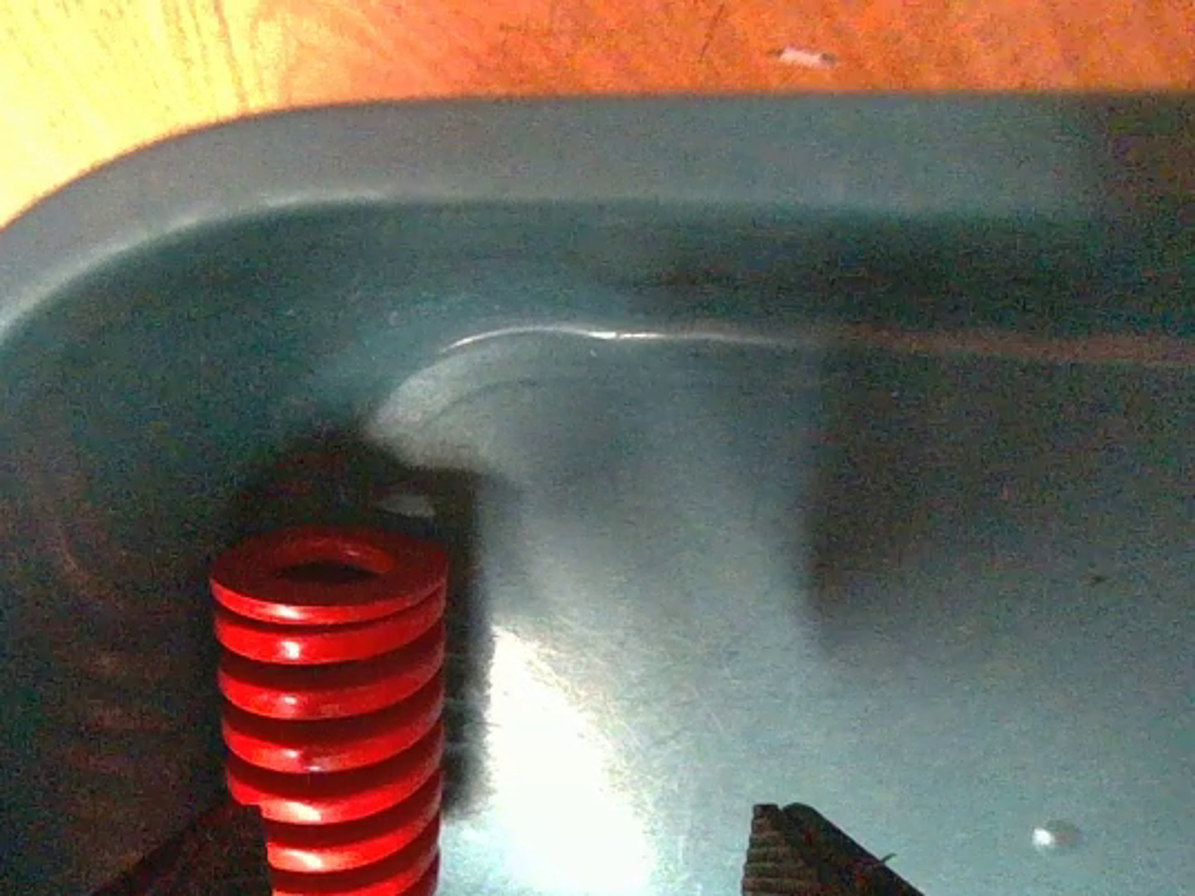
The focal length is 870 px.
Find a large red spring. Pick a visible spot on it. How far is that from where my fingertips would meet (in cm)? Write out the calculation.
Where the fingertips would meet: pixel (503, 851), depth ≈ 9.5 cm
Large red spring: pixel (331, 611), depth ≈ 10.0 cm
Forward = object depth − fingertip depth = 10.0 − 9.5 = 0.5 cm
Right of the fingertips ≈ -2.0 cm
Down from the fingertips ≈ -2.6 cm
Total distance = √(forward² + right² + down²) = √(0.5² + (-2.0)² + (-2.6)²) = 3.3 cm
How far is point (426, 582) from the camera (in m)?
0.108
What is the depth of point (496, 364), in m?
0.114
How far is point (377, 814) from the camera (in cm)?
11.1
